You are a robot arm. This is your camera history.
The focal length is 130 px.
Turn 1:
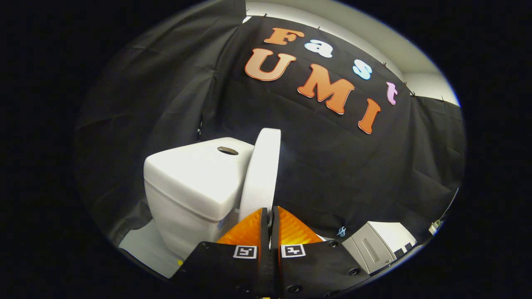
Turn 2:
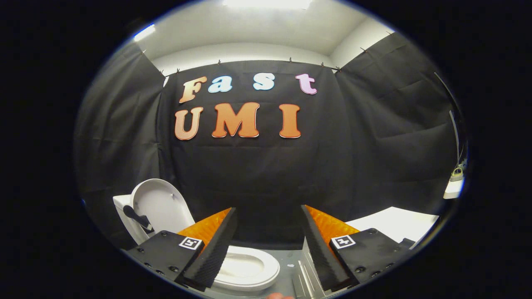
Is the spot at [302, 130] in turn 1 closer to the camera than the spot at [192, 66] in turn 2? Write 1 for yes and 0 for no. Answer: 1
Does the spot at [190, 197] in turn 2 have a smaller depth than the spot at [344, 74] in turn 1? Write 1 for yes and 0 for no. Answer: 0
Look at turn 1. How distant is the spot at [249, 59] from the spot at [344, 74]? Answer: 872 mm
